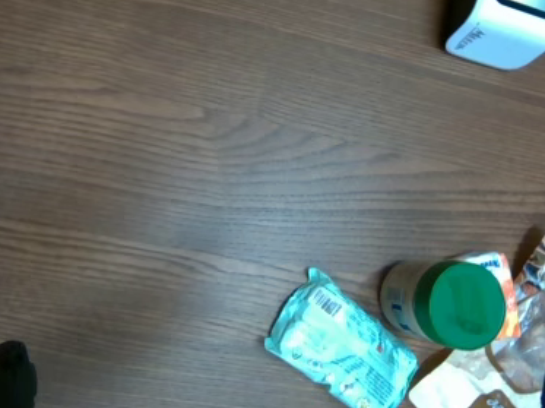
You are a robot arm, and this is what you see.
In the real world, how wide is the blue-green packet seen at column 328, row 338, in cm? 7.0 cm
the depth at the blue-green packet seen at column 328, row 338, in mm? 390 mm
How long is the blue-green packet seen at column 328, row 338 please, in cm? 12.1 cm
